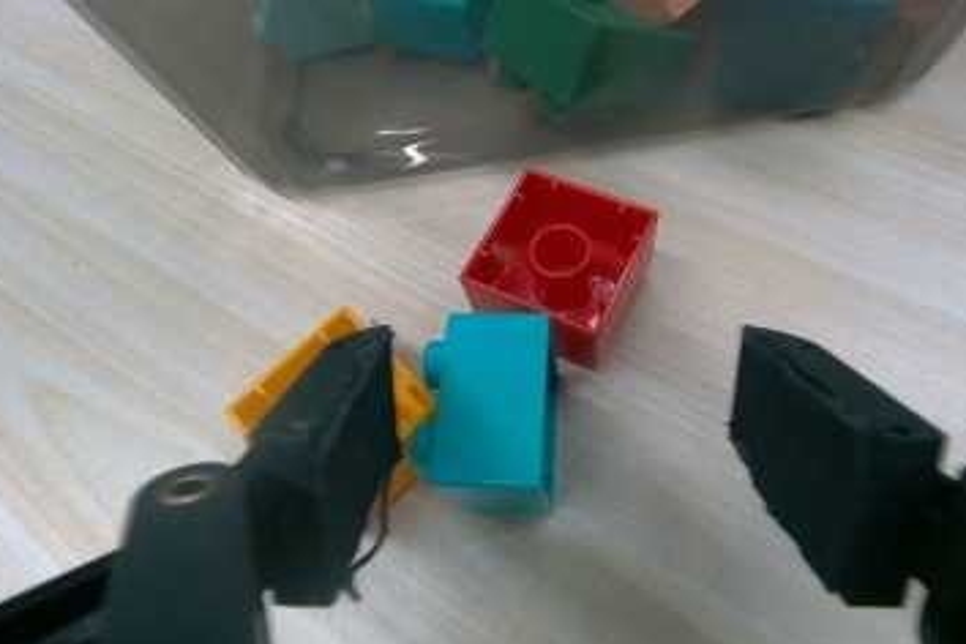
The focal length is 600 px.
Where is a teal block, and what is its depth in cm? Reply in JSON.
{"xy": [312, 28], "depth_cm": 11.5}
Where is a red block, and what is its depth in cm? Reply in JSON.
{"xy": [558, 263], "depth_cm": 13.4}
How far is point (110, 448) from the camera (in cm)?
14.3
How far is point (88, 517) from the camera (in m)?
0.136
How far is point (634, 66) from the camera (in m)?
0.135
